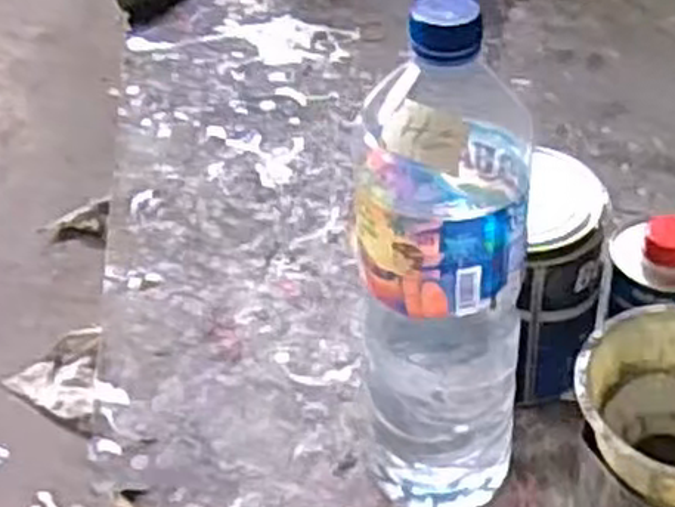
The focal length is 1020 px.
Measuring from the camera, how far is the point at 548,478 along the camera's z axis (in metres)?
0.630

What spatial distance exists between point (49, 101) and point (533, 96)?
72.17 inches

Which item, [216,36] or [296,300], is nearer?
[296,300]

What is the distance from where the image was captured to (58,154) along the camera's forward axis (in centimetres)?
243.8

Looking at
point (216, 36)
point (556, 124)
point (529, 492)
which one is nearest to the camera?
point (529, 492)

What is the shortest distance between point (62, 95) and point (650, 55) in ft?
6.037

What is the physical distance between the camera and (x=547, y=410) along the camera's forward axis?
671mm

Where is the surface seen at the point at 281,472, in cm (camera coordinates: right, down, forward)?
(-3.4, 13.5, 65.0)

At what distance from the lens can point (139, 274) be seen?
0.777 m

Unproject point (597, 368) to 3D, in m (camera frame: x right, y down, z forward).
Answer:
(0.155, 0.069, 0.602)

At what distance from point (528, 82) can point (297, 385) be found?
0.402m

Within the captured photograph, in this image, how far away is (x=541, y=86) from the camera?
3.084ft

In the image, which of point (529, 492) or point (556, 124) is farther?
point (556, 124)

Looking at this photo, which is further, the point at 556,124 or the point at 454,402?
the point at 556,124

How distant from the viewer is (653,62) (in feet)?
3.144

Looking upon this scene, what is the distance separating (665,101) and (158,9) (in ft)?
1.640

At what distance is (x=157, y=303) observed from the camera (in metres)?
0.757

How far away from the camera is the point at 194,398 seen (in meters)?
0.698

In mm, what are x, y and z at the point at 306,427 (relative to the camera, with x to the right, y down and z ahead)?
(-19, 112, 673)

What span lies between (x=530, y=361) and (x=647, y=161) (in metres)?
0.292

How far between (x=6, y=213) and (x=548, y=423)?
1.890 meters

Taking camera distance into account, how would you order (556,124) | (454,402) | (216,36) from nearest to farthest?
(454,402), (556,124), (216,36)

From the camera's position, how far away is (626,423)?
622mm
